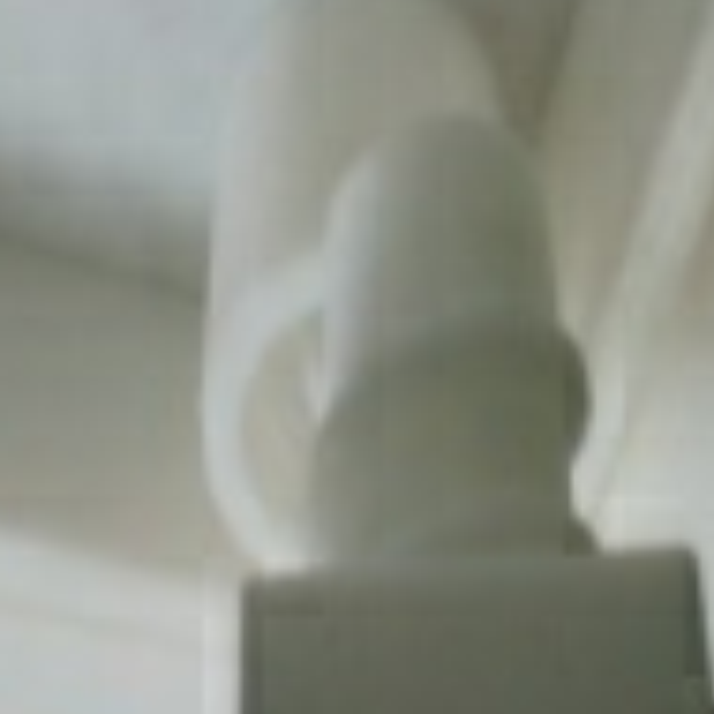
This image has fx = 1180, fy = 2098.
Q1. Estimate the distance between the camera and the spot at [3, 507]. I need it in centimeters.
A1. Around 13.0 cm.

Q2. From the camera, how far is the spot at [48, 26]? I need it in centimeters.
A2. Around 13.2 cm.

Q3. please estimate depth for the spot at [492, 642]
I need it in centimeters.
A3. Around 7.3 cm.

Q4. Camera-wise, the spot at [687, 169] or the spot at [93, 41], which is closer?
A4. The spot at [687, 169].

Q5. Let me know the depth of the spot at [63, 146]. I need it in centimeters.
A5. Around 13.9 cm.

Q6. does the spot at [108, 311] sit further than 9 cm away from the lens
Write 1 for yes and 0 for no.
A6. 1

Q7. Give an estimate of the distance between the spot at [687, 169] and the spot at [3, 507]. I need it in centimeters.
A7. Around 7.4 cm.

